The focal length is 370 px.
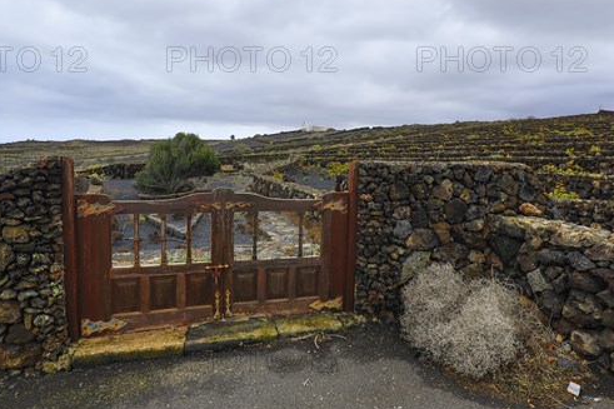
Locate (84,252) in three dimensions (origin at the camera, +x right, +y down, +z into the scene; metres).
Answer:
(-2.47, 0.53, 4.01)

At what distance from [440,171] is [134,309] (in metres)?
4.14

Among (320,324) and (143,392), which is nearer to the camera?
(143,392)

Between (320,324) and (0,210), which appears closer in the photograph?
(0,210)

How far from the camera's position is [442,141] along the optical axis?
20.2 metres

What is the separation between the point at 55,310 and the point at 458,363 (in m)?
4.25

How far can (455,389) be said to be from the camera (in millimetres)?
3740

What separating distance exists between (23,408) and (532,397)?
15.4 ft

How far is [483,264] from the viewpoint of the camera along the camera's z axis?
499 cm

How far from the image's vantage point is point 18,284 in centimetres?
364

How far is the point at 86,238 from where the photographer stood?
3994 mm

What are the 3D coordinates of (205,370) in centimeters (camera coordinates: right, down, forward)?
(-107, 175, 392)

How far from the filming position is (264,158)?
23581mm

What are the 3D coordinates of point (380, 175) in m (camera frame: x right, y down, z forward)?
(0.95, -0.38, 4.87)

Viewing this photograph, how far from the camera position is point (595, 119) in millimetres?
24423

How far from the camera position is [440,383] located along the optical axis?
384 centimetres

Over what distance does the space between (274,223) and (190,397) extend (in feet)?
21.0

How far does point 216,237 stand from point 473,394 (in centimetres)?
315

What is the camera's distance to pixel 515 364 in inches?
155

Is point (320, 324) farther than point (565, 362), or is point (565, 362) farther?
point (320, 324)

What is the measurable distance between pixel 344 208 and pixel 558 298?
2.57 meters
